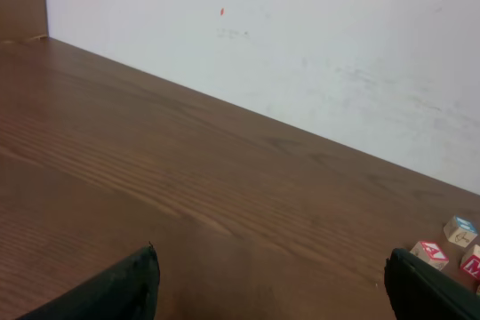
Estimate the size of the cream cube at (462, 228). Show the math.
Actual size ≈ 4.0 cm
Edges: (450, 241), (469, 222)
Size in pixels = √((469 - 450)² + (241 - 222)²) = 27 px
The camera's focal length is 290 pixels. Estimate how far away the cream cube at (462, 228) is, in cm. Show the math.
Distance from the camera = focal length · actual size / size in pixels = 290 · 4.0 / 27 = 43.0 cm
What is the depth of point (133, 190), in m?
0.326
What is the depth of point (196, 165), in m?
0.401
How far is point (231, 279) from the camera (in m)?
0.274
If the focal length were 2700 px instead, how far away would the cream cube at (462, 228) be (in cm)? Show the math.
Distance from the camera = focal length · actual size / size in pixels = 2700 · 4.0 / 27 = 400.0 cm
